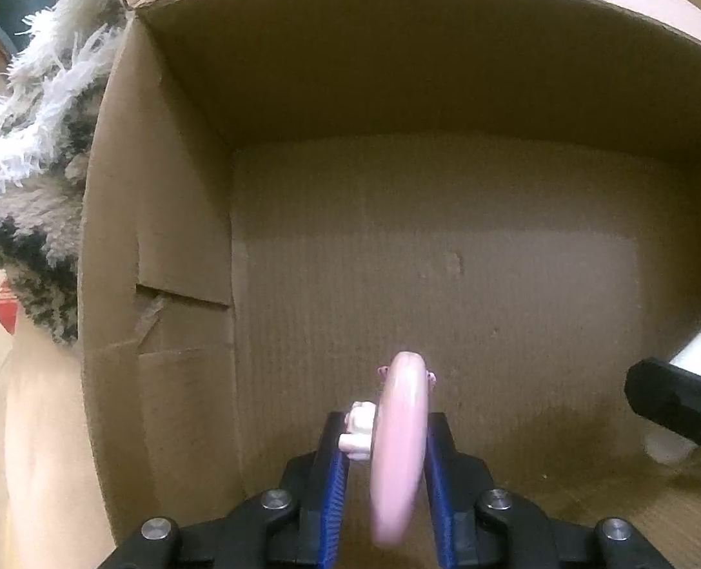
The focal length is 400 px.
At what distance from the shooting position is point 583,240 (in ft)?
0.58

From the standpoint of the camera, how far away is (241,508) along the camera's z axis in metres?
0.07

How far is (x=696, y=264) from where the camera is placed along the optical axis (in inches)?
6.76

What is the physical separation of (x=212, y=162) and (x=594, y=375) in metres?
0.20

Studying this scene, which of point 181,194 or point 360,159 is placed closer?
point 181,194

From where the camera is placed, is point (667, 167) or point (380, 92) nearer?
point (380, 92)

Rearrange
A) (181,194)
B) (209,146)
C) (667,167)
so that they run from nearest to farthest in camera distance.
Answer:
(181,194) → (209,146) → (667,167)

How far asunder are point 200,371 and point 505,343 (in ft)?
0.43

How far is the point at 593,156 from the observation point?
181 millimetres

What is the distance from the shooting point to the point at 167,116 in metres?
0.12

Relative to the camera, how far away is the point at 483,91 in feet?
0.47

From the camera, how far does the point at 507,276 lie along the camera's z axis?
176mm

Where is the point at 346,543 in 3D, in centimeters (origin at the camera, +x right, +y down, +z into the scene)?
(-0.4, 11.4, 14.9)

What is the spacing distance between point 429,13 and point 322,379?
0.15 m

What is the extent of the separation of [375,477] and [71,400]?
0.20m

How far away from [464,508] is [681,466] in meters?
0.17

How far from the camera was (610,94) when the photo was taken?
5.01 inches

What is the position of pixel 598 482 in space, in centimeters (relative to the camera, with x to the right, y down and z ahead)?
(12.0, 9.5, 14.7)

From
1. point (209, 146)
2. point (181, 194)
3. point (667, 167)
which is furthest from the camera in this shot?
point (667, 167)

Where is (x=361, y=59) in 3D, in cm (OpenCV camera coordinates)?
(0.2, -8.0, 12.4)

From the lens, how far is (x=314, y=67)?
0.13 meters

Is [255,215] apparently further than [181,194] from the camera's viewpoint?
Yes

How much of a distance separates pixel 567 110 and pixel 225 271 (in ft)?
0.56
